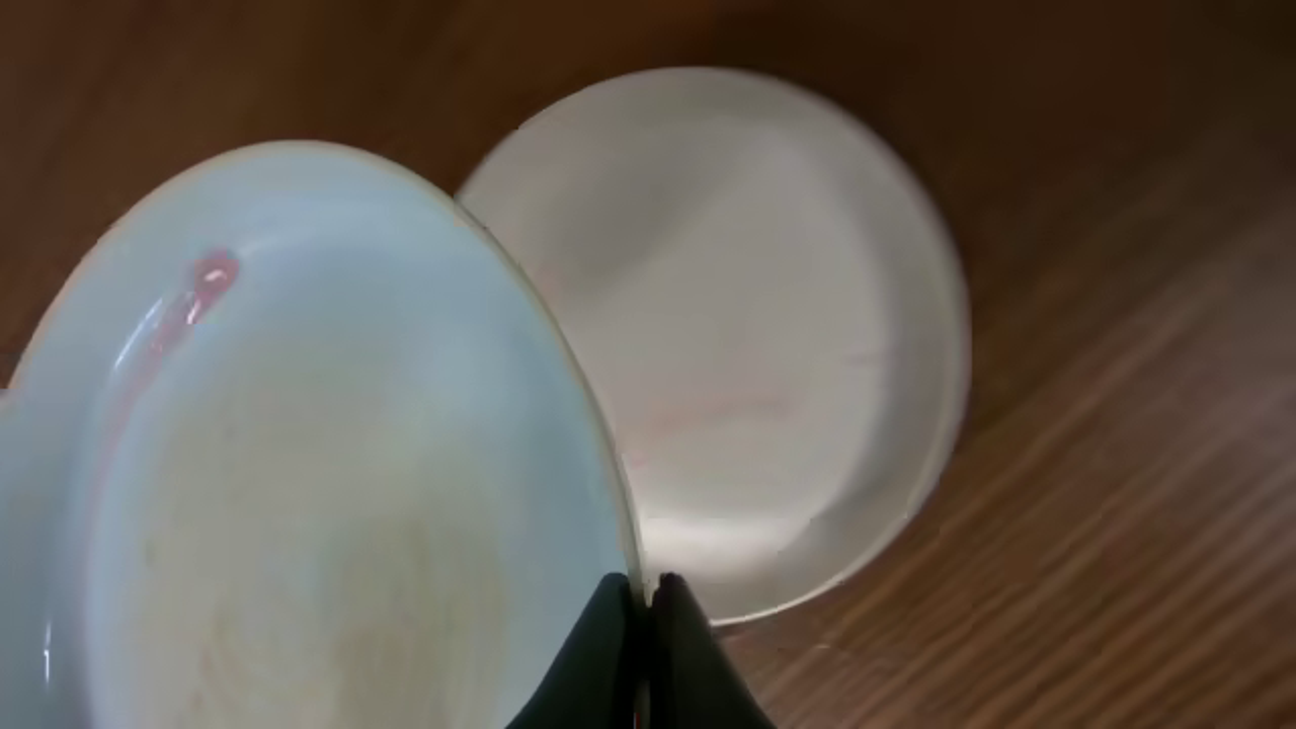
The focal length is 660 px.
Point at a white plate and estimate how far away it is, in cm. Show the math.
Pixel: (709, 215)
Edge pixels: (631, 75), (873, 553)
Size in pixels = √((873 − 631)² + (553 − 75)²) = 536 px
Real size ≈ 18.3 cm
Distance from the camera = focal length × real size ÷ size in pixels = 660 × 18.3 ÷ 536 = 22.5 cm
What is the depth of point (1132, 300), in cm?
19.8
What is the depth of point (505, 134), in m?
0.254
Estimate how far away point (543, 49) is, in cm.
24.8
